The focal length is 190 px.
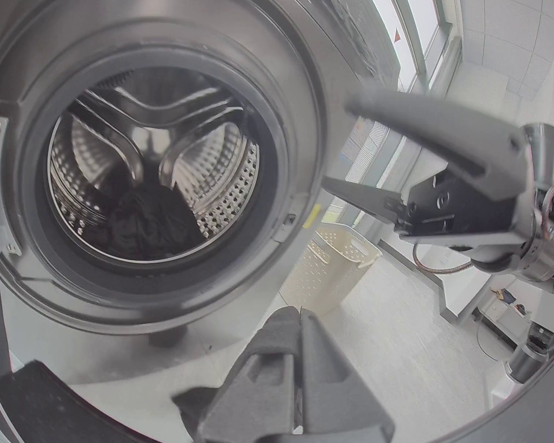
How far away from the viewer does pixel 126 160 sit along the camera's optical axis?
1.138 feet

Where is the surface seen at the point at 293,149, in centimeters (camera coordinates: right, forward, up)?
(2.2, 25.4, 10.0)

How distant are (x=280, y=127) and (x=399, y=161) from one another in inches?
81.65

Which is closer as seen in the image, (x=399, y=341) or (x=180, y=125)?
(x=180, y=125)

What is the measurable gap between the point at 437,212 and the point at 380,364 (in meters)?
0.907

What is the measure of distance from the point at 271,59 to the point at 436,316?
201.9 cm

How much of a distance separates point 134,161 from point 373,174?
78.90 inches

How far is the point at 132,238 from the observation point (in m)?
0.307

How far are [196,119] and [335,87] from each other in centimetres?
32.1

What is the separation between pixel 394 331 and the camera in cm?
88.8

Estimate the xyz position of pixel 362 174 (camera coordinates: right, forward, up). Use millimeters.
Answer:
(892, 1835, 494)

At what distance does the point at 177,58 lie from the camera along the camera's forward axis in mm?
112

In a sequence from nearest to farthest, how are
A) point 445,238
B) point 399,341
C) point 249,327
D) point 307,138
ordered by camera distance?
point 445,238
point 307,138
point 249,327
point 399,341

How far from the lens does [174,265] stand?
1.033 feet

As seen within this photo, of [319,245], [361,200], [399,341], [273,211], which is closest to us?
[361,200]

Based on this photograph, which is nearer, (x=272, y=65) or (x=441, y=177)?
(x=441, y=177)

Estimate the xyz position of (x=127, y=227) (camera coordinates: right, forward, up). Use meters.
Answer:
(-0.278, 0.307, -0.014)

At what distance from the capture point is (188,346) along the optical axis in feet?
1.225

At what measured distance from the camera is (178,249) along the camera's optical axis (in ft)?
1.204

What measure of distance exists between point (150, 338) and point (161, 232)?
0.659 feet

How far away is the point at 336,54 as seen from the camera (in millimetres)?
180

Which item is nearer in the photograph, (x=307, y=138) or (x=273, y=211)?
(x=307, y=138)

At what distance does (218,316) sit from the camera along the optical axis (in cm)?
37.4
